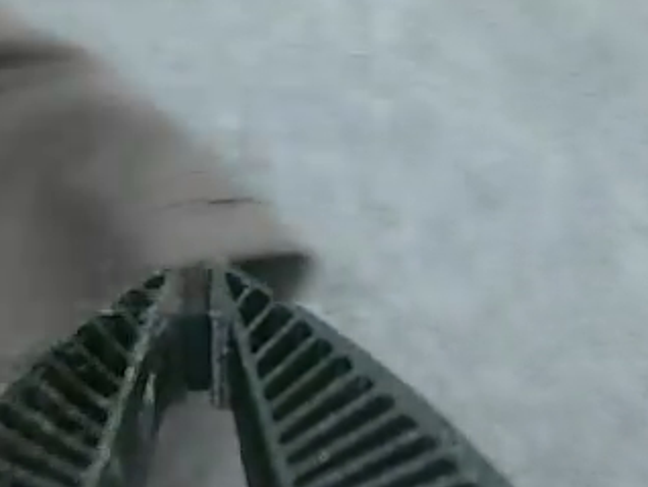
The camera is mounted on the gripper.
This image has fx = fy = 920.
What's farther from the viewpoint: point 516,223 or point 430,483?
Point 516,223
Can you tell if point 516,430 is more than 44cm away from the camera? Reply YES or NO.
NO
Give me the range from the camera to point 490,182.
24.4cm
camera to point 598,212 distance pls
25.6cm
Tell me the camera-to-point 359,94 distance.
23.2cm
